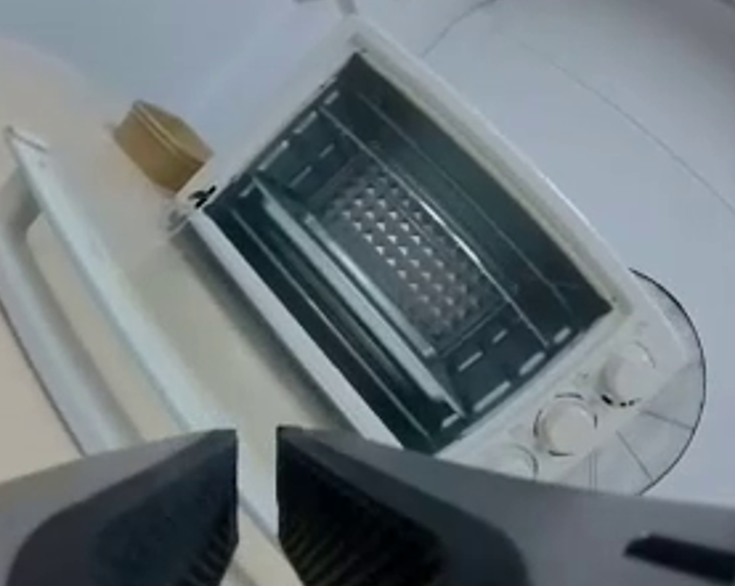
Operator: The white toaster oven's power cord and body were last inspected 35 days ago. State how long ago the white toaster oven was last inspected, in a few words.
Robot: 35 days ago
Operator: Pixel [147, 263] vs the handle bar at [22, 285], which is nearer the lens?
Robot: the handle bar at [22, 285]
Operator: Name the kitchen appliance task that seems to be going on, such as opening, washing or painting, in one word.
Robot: Opening
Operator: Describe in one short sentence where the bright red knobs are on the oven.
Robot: The knobs are white, not red, and are on the front panel beside the oven's opening.
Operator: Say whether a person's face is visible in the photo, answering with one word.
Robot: No
